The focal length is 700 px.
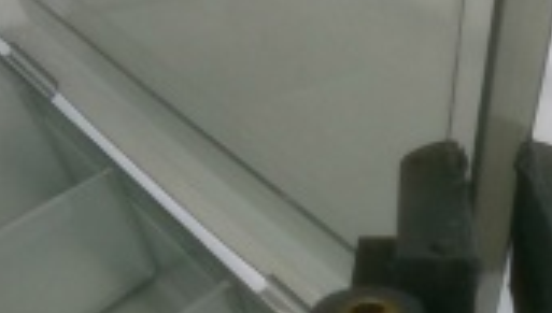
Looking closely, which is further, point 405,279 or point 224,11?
point 224,11

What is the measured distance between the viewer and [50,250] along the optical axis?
0.591 feet

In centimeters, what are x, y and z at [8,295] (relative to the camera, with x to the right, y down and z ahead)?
(-6.0, 3.2, 17.9)

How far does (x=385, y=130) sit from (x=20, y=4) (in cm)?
16.3

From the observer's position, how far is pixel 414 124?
0.359 feet

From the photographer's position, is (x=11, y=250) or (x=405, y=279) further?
(x=11, y=250)

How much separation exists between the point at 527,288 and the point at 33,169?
173 mm

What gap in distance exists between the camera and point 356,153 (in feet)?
0.423

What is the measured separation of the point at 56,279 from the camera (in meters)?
0.186

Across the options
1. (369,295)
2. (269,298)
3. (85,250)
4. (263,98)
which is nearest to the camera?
(369,295)

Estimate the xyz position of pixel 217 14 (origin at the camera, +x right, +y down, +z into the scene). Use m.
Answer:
(-0.012, -0.032, 0.162)

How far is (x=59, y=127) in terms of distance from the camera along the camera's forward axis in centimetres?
20.6

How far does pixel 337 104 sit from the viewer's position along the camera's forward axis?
0.130m

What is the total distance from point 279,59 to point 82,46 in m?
0.093

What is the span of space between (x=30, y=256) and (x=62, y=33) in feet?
0.251

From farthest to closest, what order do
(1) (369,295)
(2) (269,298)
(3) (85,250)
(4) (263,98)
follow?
(3) (85,250), (4) (263,98), (2) (269,298), (1) (369,295)

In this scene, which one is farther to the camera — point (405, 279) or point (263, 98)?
point (263, 98)

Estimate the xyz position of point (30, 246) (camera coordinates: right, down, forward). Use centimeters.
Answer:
(-5.5, 2.1, 17.6)

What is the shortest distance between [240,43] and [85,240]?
0.066 metres

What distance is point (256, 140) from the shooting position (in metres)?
0.164

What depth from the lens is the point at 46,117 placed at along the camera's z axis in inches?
8.46

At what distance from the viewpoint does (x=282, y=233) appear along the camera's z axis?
0.150m

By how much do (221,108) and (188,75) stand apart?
0.044ft
